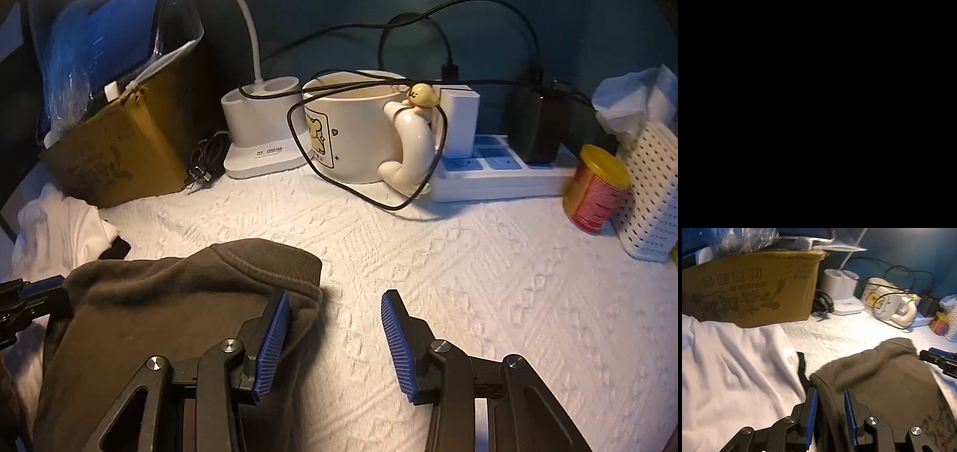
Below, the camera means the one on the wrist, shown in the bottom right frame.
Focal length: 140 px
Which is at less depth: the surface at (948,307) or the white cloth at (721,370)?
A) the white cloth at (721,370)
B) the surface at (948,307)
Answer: A)
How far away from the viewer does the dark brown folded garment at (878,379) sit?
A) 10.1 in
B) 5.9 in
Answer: B)
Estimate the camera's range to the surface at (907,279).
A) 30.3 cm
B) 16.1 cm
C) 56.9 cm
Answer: A)
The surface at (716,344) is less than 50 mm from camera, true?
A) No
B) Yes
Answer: A)
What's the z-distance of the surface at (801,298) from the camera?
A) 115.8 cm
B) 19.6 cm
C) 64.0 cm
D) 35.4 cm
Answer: B)
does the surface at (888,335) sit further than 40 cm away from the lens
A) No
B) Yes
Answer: A)
